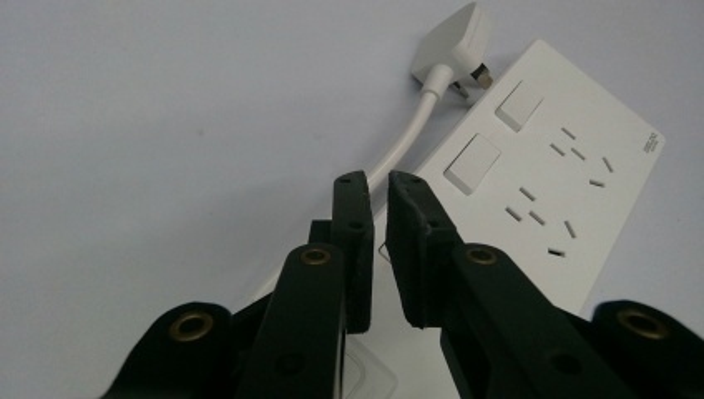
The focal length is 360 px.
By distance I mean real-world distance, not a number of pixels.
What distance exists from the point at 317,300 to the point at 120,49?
173mm

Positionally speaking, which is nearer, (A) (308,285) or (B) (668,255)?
(A) (308,285)

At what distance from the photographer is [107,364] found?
0.125 metres

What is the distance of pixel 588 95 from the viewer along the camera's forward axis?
0.184 meters

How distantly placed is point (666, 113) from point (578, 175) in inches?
4.84

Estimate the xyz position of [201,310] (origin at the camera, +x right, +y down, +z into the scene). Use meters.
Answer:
(-0.026, 0.019, 0.063)

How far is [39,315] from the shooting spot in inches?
4.98

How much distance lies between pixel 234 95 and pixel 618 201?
18.5cm

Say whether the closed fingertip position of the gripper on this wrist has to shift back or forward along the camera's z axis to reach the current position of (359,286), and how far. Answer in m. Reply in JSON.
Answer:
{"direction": "back", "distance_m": 0.032}

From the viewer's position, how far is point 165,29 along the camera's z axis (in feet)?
0.583

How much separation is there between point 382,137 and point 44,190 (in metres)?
0.145

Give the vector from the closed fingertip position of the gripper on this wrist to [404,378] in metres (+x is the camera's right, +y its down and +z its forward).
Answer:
(0.007, 0.057, 0.007)

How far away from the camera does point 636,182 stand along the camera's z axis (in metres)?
0.169

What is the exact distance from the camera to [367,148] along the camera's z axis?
0.578 ft

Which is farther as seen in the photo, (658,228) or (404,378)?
(658,228)

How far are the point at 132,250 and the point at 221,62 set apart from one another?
0.098 meters

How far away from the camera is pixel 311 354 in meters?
0.052

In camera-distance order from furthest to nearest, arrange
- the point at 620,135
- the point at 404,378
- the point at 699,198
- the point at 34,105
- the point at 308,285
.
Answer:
the point at 699,198 > the point at 620,135 > the point at 34,105 > the point at 404,378 > the point at 308,285

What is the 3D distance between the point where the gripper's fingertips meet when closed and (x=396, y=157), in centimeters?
4.9

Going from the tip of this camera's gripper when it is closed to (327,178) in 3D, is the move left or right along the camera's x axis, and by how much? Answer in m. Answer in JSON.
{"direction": "left", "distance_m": 0.021}

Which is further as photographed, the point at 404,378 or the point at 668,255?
the point at 668,255

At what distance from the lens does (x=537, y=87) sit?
0.179 metres

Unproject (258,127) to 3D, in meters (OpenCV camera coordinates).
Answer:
(-0.044, -0.034, 0.169)

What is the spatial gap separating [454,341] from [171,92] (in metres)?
0.160

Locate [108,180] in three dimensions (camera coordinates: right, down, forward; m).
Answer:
(-0.100, -0.008, 0.147)

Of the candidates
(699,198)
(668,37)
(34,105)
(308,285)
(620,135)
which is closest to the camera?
(308,285)

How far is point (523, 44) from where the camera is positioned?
22.3cm
